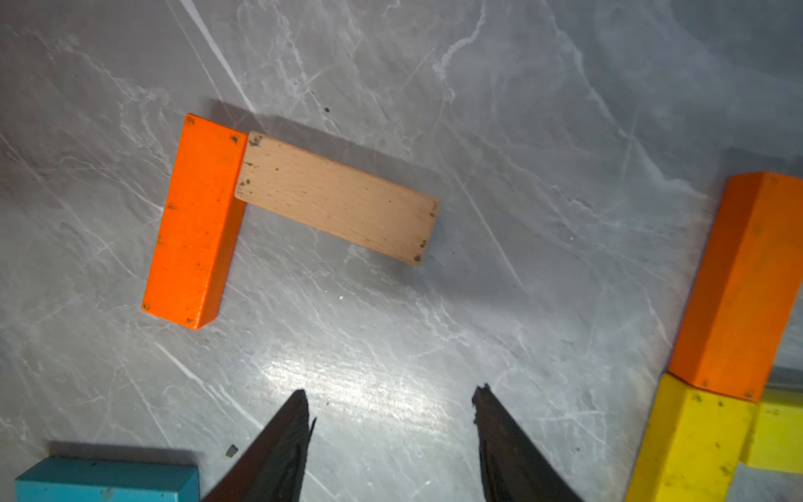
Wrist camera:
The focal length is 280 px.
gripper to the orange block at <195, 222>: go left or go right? left
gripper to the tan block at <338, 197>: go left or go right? left
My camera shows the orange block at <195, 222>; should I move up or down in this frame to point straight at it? up
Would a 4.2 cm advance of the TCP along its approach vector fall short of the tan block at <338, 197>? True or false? true
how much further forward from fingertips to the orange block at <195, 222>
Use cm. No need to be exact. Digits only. 6
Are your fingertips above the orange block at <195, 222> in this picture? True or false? false
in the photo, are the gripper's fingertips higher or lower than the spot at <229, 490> higher
